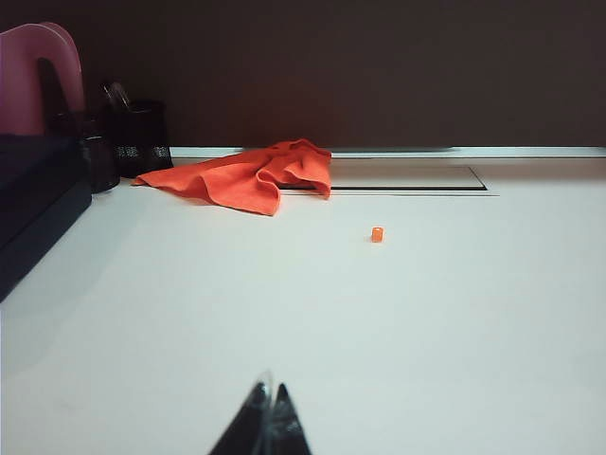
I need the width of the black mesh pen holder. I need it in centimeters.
7.7

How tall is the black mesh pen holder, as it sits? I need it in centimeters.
9.2

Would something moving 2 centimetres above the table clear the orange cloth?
no

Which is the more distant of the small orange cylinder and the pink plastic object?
pink plastic object

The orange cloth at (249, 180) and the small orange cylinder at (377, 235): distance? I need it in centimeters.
21.4

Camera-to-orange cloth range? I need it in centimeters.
59.3

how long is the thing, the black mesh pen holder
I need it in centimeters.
11.2

